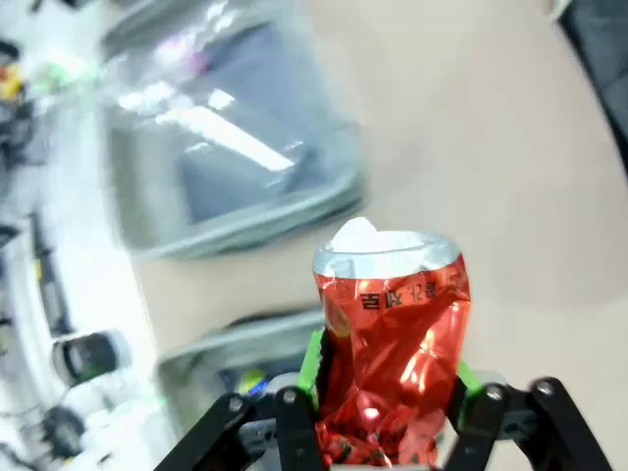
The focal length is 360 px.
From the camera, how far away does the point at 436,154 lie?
32.7cm

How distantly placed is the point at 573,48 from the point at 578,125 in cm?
11.2

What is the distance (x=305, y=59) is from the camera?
0.35 metres

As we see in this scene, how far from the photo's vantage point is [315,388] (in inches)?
4.04

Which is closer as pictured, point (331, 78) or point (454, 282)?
point (454, 282)

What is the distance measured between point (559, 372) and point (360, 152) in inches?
12.29

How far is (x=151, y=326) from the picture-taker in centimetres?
37.6

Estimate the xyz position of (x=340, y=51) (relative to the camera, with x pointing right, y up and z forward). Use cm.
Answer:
(3.3, 21.0, 34.6)

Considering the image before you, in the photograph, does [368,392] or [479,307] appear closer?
[368,392]

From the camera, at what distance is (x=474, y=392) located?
0.09 meters

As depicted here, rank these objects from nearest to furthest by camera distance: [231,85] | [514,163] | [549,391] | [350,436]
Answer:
[549,391], [350,436], [514,163], [231,85]

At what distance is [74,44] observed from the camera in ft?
1.70

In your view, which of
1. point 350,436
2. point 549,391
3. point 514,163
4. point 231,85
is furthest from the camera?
point 231,85

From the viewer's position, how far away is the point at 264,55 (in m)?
0.36

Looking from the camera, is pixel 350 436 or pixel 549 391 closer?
pixel 549 391

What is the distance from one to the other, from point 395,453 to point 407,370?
28 mm

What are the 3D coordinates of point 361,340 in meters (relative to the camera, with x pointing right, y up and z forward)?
(0.015, -0.027, 0.102)

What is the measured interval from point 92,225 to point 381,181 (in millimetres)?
480

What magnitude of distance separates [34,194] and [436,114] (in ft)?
2.39

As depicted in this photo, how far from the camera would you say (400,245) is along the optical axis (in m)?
0.10

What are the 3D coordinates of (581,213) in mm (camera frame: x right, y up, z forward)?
(287, 35, 299)

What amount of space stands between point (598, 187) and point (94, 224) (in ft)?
2.36

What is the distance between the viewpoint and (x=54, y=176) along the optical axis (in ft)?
1.85
